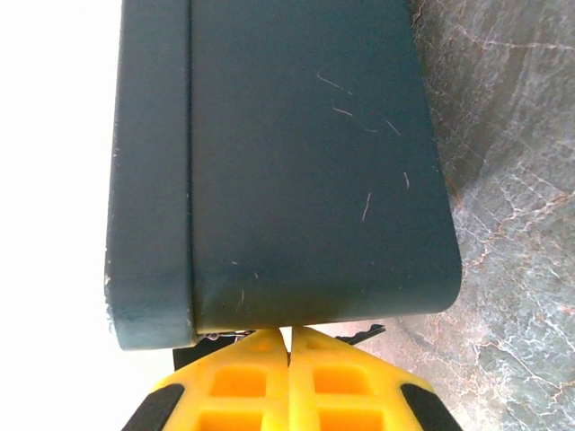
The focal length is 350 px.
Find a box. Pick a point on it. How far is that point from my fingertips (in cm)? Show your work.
Where the fingertips would meet: pixel (292, 344), depth ≈ 9.3 cm
Box: pixel (305, 171), depth ≈ 8.1 cm
Forward = object depth - fingertip depth = 8.1 - 9.3 = -1.2 cm
Right of the fingertips ≈ 0.3 cm
Down from the fingertips ≈ -4.5 cm
Distance = √(forward² + right² + down²) = √((-1.2)² + 0.3² + (-4.5)²) = 4.7 cm
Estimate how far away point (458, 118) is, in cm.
11.1
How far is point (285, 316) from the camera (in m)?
0.078
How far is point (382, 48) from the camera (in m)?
0.094
